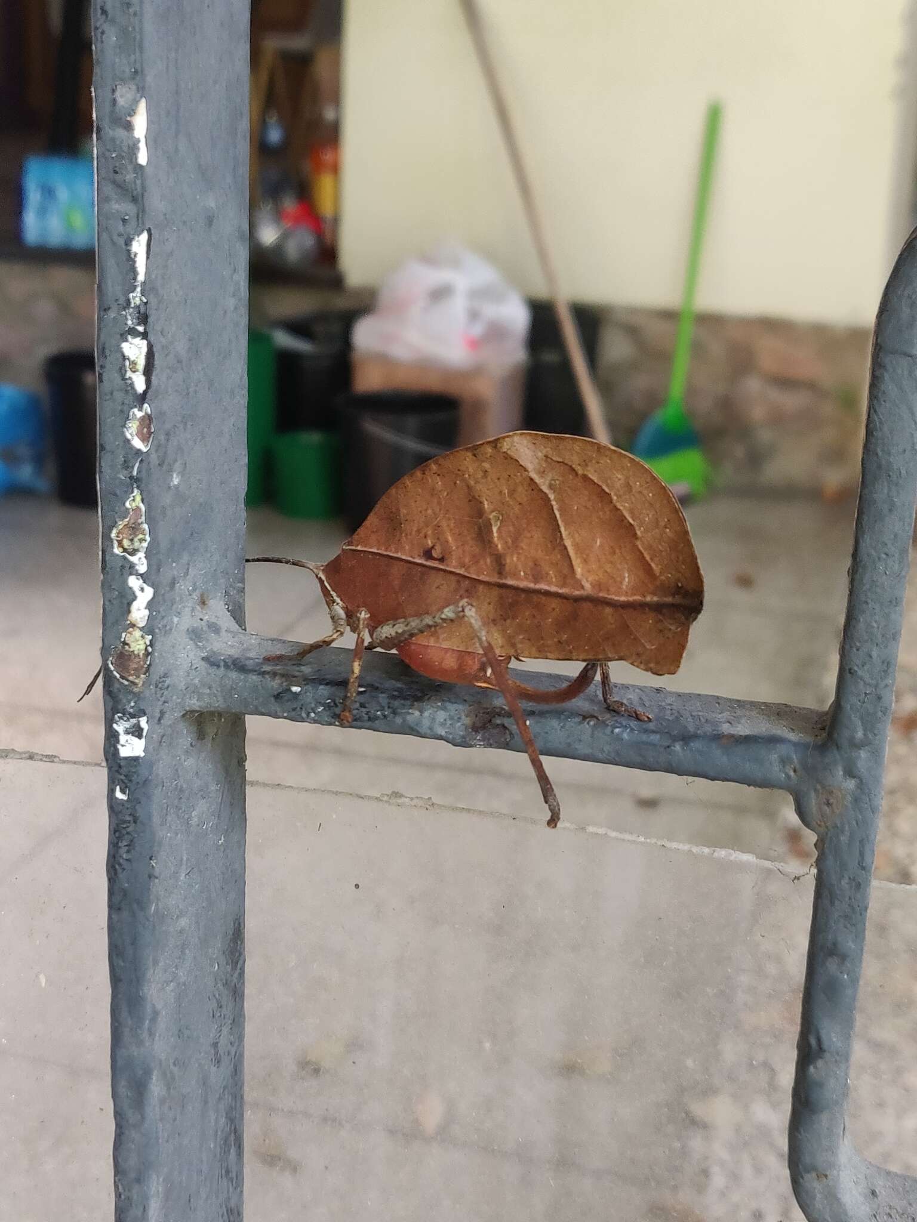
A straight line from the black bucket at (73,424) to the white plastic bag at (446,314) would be 0.79 m long.
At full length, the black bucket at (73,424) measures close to 0.31 m.
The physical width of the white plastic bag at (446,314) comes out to 0.35 m.
